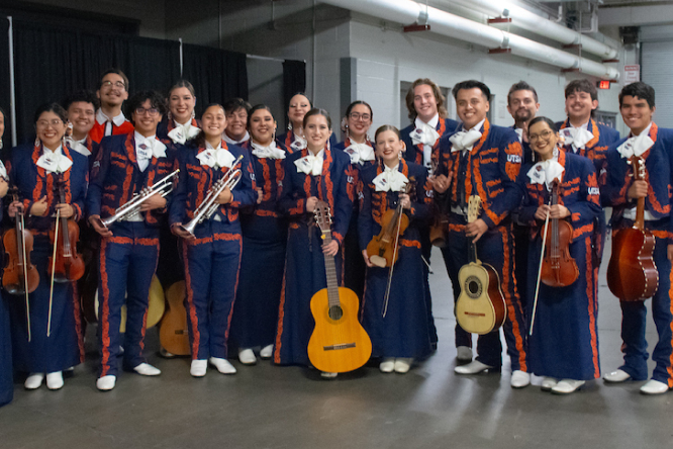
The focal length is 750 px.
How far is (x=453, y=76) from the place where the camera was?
10590mm

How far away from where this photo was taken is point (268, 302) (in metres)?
4.60

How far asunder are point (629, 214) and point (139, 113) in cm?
260

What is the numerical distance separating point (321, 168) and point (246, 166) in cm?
44

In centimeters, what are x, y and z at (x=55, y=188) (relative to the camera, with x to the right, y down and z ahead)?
(-143, -18, 378)

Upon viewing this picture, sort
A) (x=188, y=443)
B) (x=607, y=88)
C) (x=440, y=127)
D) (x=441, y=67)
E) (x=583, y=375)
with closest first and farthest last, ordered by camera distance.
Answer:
(x=188, y=443) → (x=583, y=375) → (x=440, y=127) → (x=441, y=67) → (x=607, y=88)

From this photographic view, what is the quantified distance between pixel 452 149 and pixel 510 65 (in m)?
8.86

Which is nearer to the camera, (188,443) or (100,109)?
(188,443)

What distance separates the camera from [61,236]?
12.3ft

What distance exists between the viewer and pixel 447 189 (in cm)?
406

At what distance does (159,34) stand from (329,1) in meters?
2.70

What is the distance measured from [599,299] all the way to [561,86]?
8.72 metres

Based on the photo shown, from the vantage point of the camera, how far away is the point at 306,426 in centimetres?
340

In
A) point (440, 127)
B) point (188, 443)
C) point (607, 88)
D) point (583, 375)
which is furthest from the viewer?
point (607, 88)

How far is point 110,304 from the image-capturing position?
156 inches

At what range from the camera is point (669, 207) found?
3.67 meters

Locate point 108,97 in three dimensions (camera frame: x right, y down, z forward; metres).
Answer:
(-1.36, -0.76, 4.45)

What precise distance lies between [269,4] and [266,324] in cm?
531

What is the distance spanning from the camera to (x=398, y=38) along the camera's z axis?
931 cm

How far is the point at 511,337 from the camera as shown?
3.99 m

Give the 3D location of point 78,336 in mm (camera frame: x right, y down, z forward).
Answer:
(-1431, 619, 4101)

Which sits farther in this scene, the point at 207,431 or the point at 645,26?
the point at 645,26
